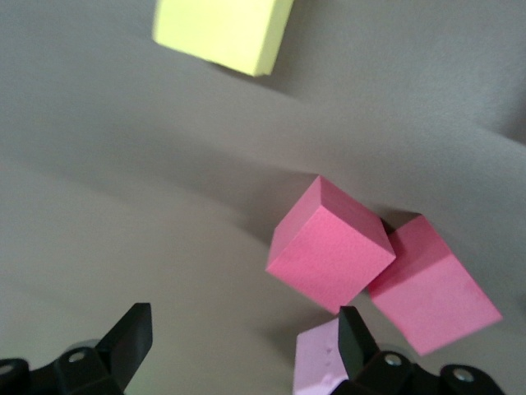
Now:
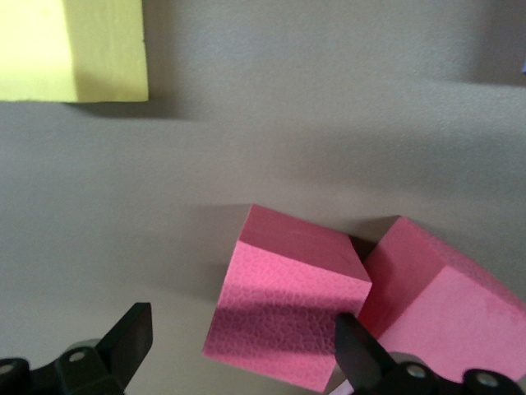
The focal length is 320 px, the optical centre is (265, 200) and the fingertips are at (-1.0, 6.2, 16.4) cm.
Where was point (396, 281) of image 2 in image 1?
[406, 259]
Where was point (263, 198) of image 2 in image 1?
[329, 173]
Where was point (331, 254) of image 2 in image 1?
[372, 230]
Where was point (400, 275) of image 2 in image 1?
[410, 256]
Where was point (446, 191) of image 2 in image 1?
[459, 206]
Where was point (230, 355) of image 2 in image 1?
[286, 275]
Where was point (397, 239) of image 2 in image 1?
[414, 230]
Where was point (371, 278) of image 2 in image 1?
[395, 253]
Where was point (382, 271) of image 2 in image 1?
[398, 248]
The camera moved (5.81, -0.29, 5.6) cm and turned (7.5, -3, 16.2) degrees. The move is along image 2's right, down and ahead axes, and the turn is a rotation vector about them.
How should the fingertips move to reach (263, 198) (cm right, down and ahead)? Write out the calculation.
Match in image 1: (329, 173)
Lens distortion: small
Corrected for the turn = (329, 173) rotated by (-7.5, 3, -16.2) degrees = (342, 195)
Disparity in x = 342 - 263 = 79 px
Pixels from centre = 342 - 265 = 77 px
Depth = (focal length * move right - pixels from centre * move ahead) / disparity = (320 * 5.81 - 77 * 5.6) / 79 = (1859.2 - 431.2) / 79 = 1428 / 79 = 18.1 cm
Right of the camera = (x - centre x) * depth / focal length = (263 - 265) * 18.1 / 320 = -0.1 cm
Down from the camera = (y - centre y) * depth / focal length = (198 - 200) * 18.1 / 320 = -0.1 cm
From the fingertips = (right, down, depth) - fingertips = (-0.1, -0.1, 18.1) - (-1.0, 6.2, 16.4) = (0.9, -6.3, 1.7) cm
Between the fingers? no
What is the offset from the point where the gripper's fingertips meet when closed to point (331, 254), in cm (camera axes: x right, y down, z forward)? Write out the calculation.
Match in image 1: (372, 230)
Lens distortion: small
Corrected for the turn = (372, 230) rotated by (-7.5, 3, -16.2) degrees = (403, 239)
Disparity in x = 403 - 331 = 72 px
Pixels from centre = 403 - 265 = 138 px
Depth = (focal length * move right - pixels from centre * move ahead) / disparity = (320 * 5.81 - 138 * 5.6) / 72 = (1859.2 - 772.8) / 72 = 1086.4 / 72 = 15.1 cm
Right of the camera = (x - centre x) * depth / focal length = (331 - 265) * 15.1 / 320 = 3.1 cm
Down from the camera = (y - centre y) * depth / focal length = (254 - 200) * 15.1 / 320 = 2.5 cm
From the fingertips = (right, down, depth) - fingertips = (3.1, 2.5, 15.1) - (-1.0, 6.2, 16.4) = (4.1, -3.7, -1.3) cm
Between the fingers? no
